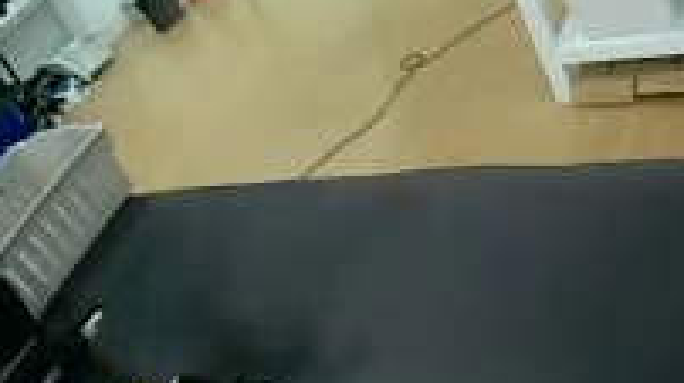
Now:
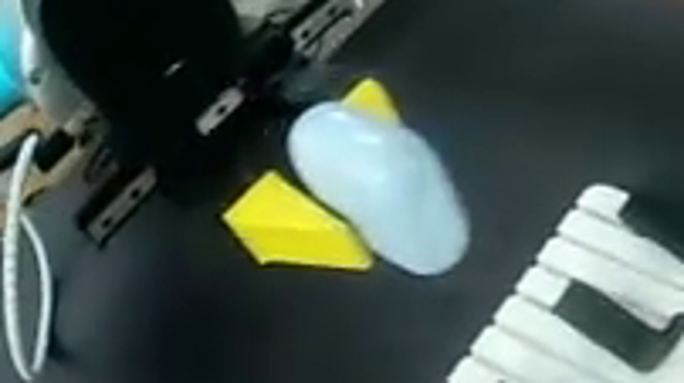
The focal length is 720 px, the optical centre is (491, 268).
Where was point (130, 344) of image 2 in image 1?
out of view
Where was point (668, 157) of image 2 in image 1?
[241, 336]
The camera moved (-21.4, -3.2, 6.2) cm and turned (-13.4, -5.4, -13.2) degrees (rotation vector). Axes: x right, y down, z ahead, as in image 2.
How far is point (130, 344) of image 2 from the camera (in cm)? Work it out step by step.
In image 1: out of view, so can't triangulate
Estimated depth ~ 43.6 cm
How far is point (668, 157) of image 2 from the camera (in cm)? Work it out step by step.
In image 1: (241, 336)
Lens distortion: too large to triangulate
Estimated depth ~ 39.4 cm
